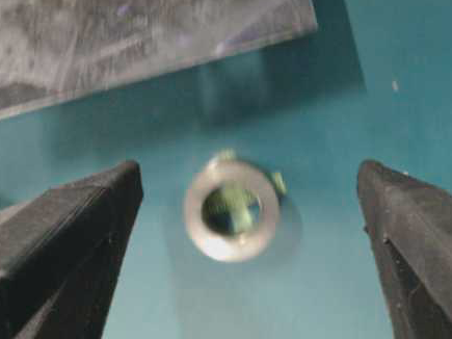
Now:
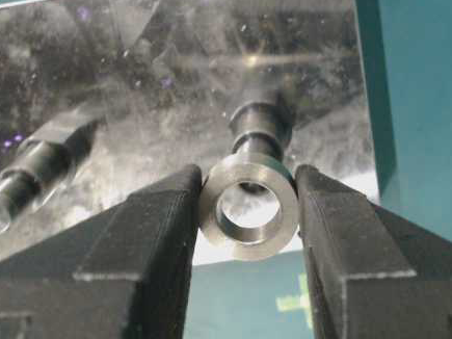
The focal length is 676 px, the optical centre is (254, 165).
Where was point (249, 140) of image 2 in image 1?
moved
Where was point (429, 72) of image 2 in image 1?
out of view
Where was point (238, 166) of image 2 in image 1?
moved
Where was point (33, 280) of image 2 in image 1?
on the gripper
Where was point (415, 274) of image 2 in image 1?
on the gripper
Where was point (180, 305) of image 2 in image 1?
on the gripper
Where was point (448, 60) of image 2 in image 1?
out of view
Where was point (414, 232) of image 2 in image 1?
on the gripper
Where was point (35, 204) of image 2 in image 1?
out of view
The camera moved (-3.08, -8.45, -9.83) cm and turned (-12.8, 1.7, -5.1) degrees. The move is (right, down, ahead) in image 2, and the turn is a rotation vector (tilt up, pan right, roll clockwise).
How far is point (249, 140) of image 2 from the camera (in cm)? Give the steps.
Match in image 1: it moved, so can't triangulate
Estimated depth ≈ 18.0 cm
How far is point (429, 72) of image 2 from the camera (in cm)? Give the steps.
Match in image 1: out of view, so can't triangulate
Estimated depth ≈ 23.9 cm
